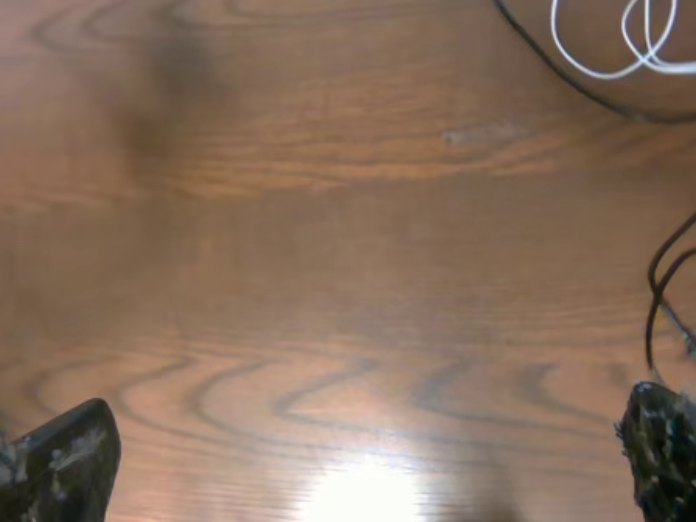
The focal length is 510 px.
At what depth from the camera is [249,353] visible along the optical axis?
1.711 ft

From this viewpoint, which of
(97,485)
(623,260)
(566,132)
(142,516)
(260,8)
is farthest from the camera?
(260,8)

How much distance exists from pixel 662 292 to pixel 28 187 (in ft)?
2.35

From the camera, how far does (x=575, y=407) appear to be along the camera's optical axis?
0.44m

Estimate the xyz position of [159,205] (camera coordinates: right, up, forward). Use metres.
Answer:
(-0.217, 0.064, 0.582)

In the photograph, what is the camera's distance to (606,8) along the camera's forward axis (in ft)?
1.63

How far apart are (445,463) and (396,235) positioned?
219mm

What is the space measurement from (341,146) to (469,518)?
14.98 inches

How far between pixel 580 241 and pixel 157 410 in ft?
1.50

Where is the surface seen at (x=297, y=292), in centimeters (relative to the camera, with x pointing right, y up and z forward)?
(-5.2, -3.3, 52.2)

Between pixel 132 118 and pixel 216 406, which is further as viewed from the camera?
pixel 132 118

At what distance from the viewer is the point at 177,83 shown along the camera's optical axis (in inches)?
23.98

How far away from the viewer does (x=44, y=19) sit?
685 millimetres

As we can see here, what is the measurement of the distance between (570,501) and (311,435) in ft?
0.78

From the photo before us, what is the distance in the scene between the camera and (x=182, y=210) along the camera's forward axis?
1.880 feet

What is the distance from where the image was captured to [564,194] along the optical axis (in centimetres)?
47.4

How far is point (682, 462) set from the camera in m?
0.07

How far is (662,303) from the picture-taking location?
17.15 inches

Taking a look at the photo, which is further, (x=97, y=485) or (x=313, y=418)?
(x=313, y=418)

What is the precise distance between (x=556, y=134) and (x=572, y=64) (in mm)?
76

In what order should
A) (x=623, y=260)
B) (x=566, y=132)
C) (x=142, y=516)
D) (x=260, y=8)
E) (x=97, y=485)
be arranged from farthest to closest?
1. (x=260, y=8)
2. (x=142, y=516)
3. (x=566, y=132)
4. (x=623, y=260)
5. (x=97, y=485)

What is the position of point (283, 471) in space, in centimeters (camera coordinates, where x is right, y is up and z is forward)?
(-6.2, -20.4, 49.1)
